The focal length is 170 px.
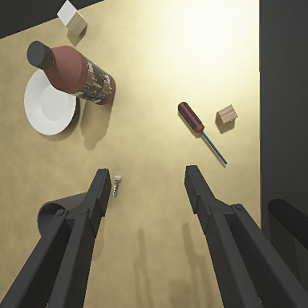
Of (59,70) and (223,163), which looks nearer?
(59,70)

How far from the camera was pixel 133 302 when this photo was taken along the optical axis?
0.358 m

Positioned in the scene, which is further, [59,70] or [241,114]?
[241,114]

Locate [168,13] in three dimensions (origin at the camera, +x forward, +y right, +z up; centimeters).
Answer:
(29.8, 2.4, 25.0)

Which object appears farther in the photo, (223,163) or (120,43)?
(120,43)

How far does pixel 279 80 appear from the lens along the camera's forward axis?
0.838 m

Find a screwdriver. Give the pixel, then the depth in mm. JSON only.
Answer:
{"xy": [196, 123], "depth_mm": 283}

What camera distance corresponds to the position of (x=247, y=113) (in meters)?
0.279

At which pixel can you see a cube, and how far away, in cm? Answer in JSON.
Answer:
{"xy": [72, 19], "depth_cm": 31.2}

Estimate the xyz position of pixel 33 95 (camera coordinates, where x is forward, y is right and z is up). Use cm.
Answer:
(37.5, -28.7, 14.0)

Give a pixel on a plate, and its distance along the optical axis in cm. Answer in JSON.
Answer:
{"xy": [47, 105], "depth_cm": 37.6}

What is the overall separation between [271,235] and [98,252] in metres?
0.908

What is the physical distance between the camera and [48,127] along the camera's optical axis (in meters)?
0.370

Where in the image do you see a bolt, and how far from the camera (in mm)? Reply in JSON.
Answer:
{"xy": [115, 184], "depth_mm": 338}

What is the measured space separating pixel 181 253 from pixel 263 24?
106.8cm

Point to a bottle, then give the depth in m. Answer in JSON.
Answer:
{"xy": [72, 72], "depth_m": 0.227}

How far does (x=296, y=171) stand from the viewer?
2.780 feet

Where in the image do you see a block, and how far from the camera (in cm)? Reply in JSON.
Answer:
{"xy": [226, 115], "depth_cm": 26.6}

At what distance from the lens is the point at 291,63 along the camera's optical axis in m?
0.822

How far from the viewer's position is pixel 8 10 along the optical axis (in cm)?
123.8

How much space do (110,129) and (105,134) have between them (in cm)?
1.7

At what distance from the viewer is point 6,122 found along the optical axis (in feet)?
1.380

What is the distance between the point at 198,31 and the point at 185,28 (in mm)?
24
